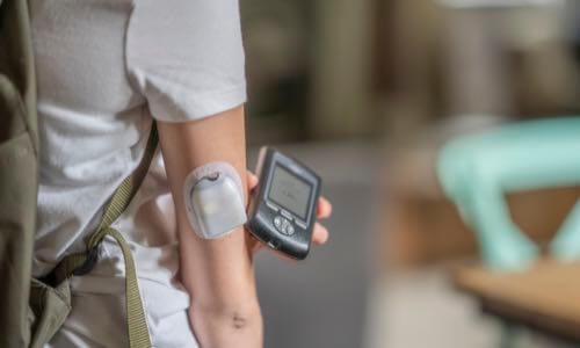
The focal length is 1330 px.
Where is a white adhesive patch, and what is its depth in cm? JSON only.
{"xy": [215, 200], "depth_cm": 103.4}
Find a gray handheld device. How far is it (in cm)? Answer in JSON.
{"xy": [283, 203], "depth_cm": 112.6}
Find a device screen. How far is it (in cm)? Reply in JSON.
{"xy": [290, 191], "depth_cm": 115.3}
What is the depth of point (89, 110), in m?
1.01
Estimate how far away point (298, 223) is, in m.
1.12
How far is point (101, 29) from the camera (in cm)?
98.0
